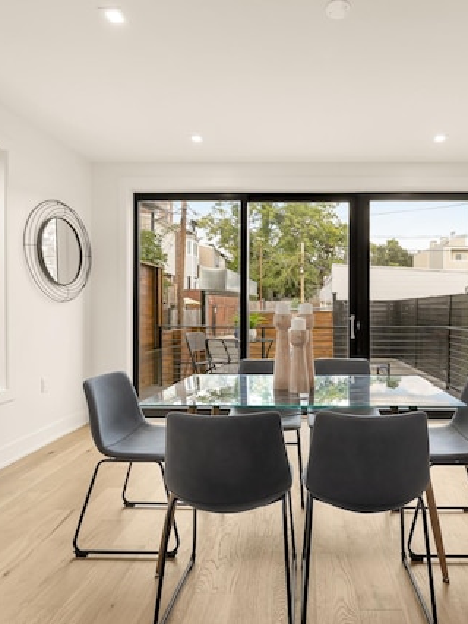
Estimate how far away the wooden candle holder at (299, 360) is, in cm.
240.6
